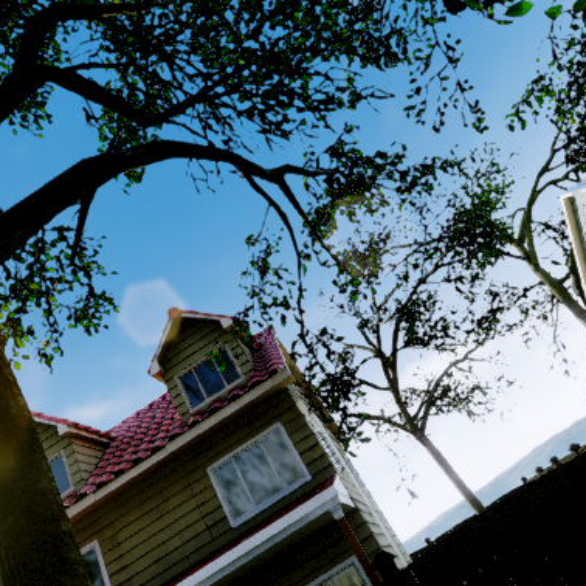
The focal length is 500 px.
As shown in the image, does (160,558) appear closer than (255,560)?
No

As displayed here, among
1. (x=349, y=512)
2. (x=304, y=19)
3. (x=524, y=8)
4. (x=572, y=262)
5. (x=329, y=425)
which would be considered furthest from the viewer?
(x=572, y=262)

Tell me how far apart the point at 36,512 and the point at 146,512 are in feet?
30.4

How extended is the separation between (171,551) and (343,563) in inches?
146

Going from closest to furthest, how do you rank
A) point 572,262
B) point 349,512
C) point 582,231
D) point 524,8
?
point 524,8 < point 349,512 < point 582,231 < point 572,262

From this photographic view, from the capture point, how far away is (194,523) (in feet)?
35.6

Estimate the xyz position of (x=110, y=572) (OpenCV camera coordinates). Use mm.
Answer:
(-4095, 6176, 10788)

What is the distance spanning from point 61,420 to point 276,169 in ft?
28.2

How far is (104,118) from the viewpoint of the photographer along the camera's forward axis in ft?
34.4

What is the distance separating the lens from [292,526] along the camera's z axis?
8587 millimetres

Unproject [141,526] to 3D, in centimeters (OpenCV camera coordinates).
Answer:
(-348, 526, 1106)

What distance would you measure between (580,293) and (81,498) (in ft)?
106

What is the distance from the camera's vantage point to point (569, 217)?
69.9ft

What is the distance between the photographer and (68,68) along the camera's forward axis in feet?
14.2

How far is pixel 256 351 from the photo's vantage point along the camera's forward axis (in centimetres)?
1429

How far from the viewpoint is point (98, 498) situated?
11.1 m

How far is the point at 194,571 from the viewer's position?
8547 mm

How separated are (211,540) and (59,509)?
28.3 feet

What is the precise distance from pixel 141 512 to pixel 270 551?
3789 mm

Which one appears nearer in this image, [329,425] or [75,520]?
[75,520]

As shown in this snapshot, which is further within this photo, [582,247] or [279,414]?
[582,247]

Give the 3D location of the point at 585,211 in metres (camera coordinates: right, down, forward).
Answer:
(11.22, -3.22, 20.56)

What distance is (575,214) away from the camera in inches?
834
